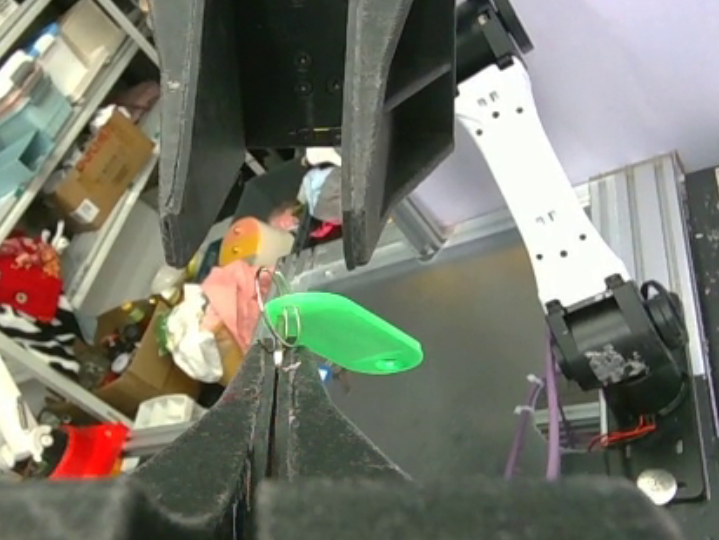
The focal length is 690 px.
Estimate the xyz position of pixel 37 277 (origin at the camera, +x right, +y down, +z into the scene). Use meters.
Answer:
(-0.910, 0.022, 1.867)

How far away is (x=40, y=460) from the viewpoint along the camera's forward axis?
91.3 cm

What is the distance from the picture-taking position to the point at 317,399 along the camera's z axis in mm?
111

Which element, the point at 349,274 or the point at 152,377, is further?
the point at 152,377

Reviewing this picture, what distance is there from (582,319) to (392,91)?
40.0 centimetres

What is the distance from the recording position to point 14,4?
2222 millimetres

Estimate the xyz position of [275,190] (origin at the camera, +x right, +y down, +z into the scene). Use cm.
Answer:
(-32.8, -30.8, 265.5)

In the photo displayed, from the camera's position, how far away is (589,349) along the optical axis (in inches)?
20.31

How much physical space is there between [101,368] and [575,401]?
1738 millimetres

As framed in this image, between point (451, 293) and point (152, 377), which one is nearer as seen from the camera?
point (451, 293)

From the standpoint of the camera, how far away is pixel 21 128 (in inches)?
80.11

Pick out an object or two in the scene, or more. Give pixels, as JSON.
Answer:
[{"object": "keyring", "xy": [331, 331]}]

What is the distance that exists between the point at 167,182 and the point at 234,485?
0.267 ft

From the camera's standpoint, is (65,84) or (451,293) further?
(65,84)

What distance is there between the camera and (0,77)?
198.1 cm

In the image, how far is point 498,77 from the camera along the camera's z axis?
53.5cm

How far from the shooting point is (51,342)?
1909mm

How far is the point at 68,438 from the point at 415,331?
0.52 metres
